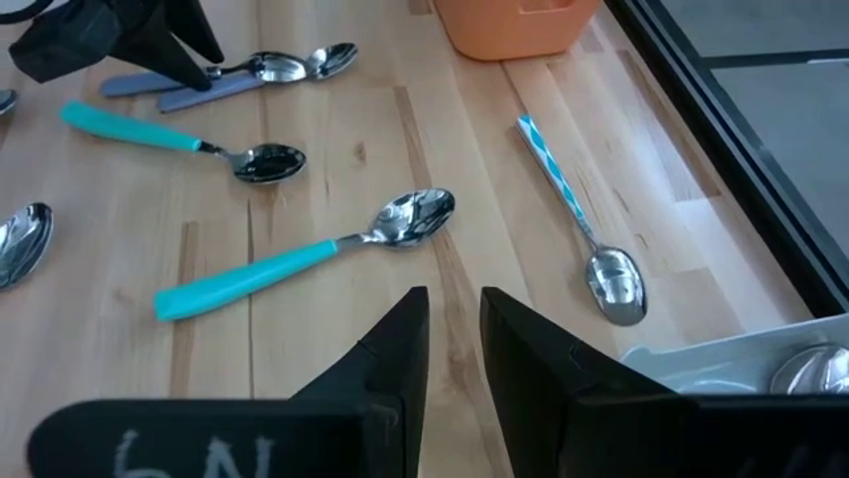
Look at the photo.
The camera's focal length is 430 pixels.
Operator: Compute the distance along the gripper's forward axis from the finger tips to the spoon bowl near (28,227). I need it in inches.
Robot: 6 inches
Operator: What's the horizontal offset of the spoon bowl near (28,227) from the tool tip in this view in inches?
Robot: 10 inches to the left
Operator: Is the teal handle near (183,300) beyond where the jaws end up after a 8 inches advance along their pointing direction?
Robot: No
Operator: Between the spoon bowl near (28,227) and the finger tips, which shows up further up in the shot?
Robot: The spoon bowl near (28,227)
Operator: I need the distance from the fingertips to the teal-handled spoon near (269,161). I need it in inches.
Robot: 9 inches
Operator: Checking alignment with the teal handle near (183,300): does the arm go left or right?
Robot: Left
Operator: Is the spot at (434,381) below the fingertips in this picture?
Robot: Yes
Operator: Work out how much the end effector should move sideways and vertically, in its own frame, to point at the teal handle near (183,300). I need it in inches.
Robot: 6 inches to the left; 3 inches down
